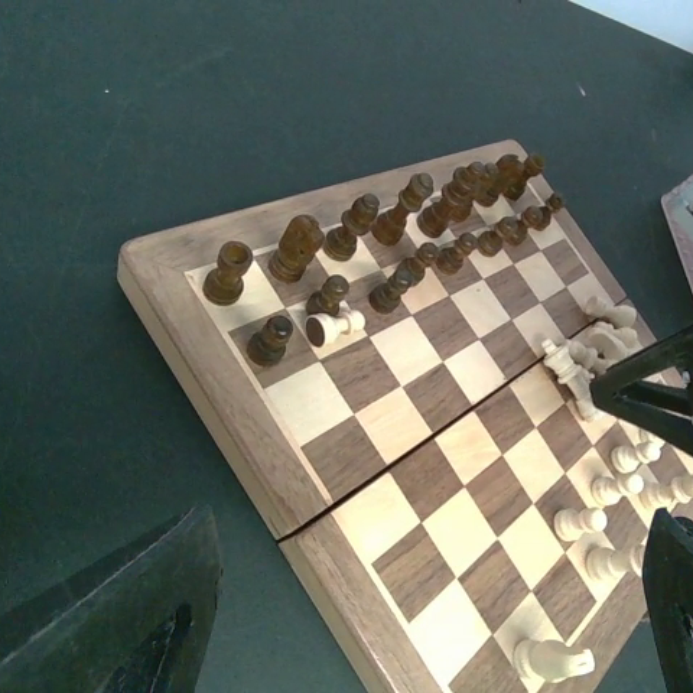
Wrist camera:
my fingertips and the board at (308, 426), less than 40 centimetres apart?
yes
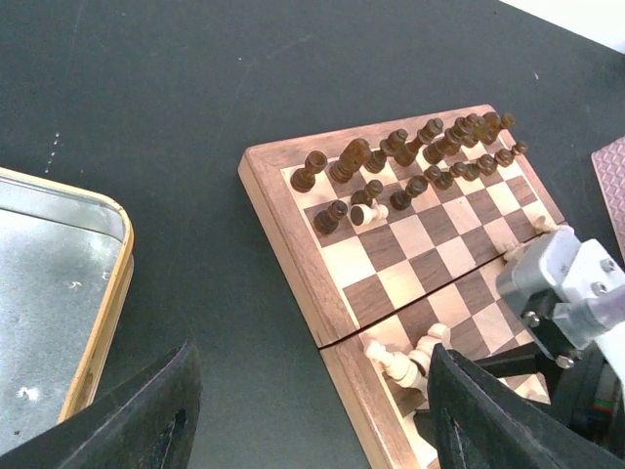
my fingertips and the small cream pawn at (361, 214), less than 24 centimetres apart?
yes
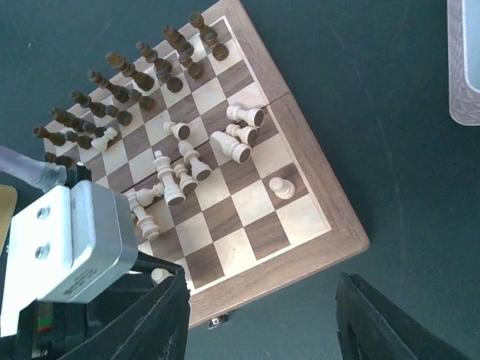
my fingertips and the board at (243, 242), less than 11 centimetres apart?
no
